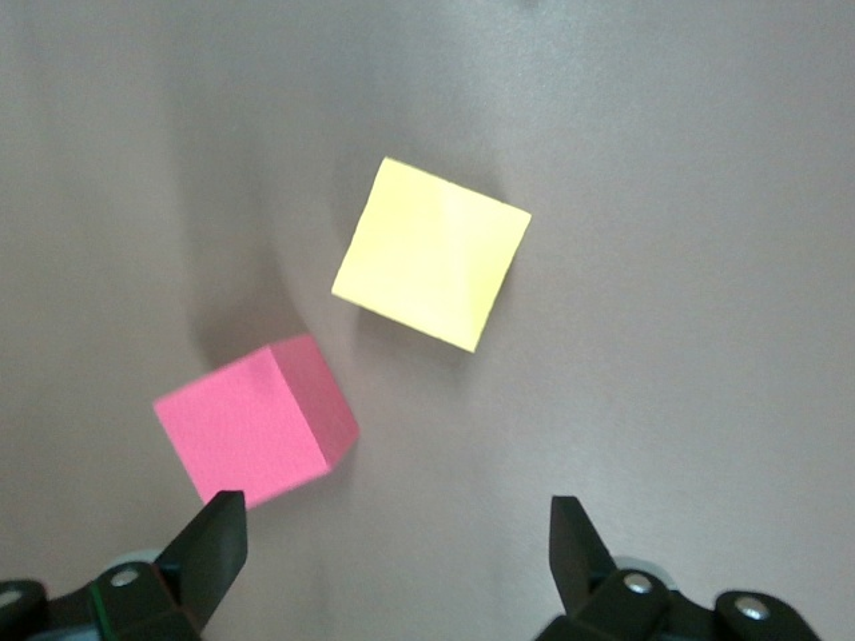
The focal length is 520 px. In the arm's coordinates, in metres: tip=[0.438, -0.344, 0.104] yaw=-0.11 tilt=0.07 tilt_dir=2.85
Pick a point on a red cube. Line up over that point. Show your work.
Red cube: pixel (255, 428)
Going straight down, the gripper lands at: (427, 427)
Gap right in the picture ≈ -0.068 m
Gap up in the picture ≈ 0.017 m
Picture right, in the arm's axes = (cos(yaw), sin(yaw)) = (cos(-0.11), sin(-0.11)) = (0.994, -0.110)
Picture up, in the arm's axes = (-sin(yaw), cos(yaw)) = (0.110, 0.994)
Move = gap right × picture right + gap up × picture up = -0.068 × (0.994, -0.110) + 0.017 × (0.110, 0.994) = (-0.066, 0.024) m
New position = tip + move = (0.438, -0.344) + (-0.066, 0.024) = (0.372, -0.320) m
Distance to move = √((-0.066)² + 0.024²) = 0.070 m
Lined up before moving (within 0.02 m)? 0.070 ≥ 0.02, so no
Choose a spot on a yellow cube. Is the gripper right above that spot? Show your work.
Yellow cube: pixel (430, 255)
Going straight down, the gripper lands at: (427, 427)
Gap right in the picture ≈ 0.007 m
Gap up in the picture ≈ 0.087 m
Picture right, in the arm's axes = (cos(yaw), sin(yaw)) = (cos(-0.11), sin(-0.11)) = (0.994, -0.110)
Picture up, in the arm's axes = (-sin(yaw), cos(yaw)) = (0.110, 0.994)
Move = gap right × picture right + gap up × picture up = 0.007 × (0.994, -0.110) + 0.087 × (0.110, 0.994) = (0.017, 0.086) m
New position = tip + move = (0.438, -0.344) + (0.017, 0.086) = (0.455, -0.258) m
Distance to move = √(0.017² + 0.086²) = 0.088 m
Lined up (within 0.02 m)? 0.088 ≥ 0.02, so no
